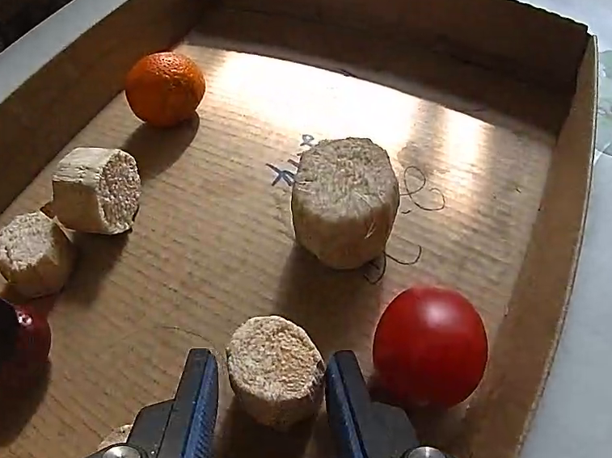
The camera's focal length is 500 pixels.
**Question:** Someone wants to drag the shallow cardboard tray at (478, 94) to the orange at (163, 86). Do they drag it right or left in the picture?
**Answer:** left

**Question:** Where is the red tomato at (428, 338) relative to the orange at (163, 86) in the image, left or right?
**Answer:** right

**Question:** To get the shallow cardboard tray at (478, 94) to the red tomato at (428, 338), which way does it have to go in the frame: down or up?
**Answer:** down

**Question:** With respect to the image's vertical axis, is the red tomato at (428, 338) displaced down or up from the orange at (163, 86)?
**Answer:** down

